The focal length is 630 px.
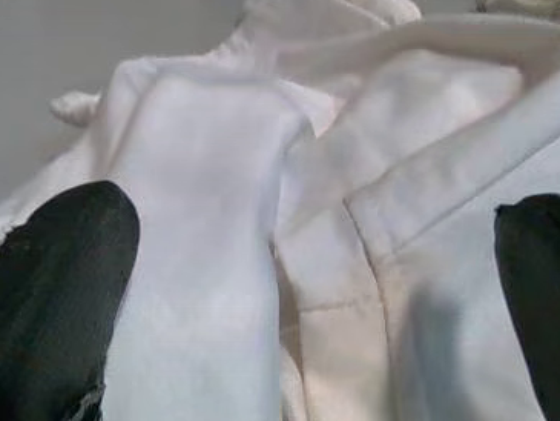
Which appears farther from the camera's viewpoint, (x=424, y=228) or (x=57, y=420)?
(x=424, y=228)

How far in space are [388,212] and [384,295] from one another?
0.02 m

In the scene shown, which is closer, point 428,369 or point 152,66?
point 428,369

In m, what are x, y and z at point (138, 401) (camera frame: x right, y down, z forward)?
(-0.022, 0.030, 0.097)

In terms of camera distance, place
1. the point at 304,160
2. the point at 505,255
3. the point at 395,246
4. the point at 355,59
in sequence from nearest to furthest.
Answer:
the point at 505,255, the point at 395,246, the point at 304,160, the point at 355,59

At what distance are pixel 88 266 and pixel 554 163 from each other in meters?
0.12

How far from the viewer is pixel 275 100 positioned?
0.20 metres

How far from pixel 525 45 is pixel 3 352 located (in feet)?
0.63

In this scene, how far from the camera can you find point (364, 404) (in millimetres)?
122

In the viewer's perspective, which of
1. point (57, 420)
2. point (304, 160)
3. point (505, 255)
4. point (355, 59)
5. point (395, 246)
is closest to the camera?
point (57, 420)

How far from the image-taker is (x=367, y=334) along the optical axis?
0.427ft

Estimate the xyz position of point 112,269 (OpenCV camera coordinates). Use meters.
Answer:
(-0.024, 0.008, 0.089)

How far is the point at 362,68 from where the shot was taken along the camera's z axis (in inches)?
10.12

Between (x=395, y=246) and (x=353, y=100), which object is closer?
(x=395, y=246)

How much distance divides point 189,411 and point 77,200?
0.04 m

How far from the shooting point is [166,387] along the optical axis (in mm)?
100

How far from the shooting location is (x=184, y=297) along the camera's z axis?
11.5 centimetres

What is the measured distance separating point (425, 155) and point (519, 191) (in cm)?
2.4

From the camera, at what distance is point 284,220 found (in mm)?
152

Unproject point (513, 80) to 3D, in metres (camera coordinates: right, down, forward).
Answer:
(0.073, -0.041, 0.194)

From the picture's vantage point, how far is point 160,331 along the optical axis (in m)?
0.11

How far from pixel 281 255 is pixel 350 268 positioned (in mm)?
15

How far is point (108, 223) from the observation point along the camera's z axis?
0.09 meters
